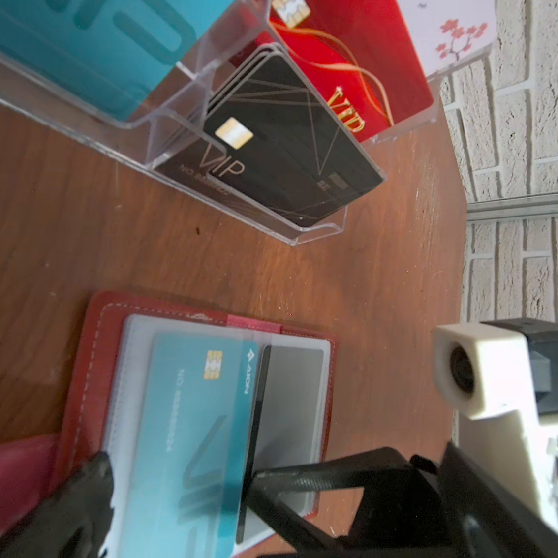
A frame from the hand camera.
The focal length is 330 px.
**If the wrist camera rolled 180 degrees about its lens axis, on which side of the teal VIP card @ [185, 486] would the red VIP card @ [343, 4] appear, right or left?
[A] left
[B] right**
[A] left

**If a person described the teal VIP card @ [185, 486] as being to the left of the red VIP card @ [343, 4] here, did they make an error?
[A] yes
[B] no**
[B] no

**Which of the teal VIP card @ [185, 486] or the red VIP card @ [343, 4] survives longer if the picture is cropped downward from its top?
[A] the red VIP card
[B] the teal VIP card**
[B] the teal VIP card

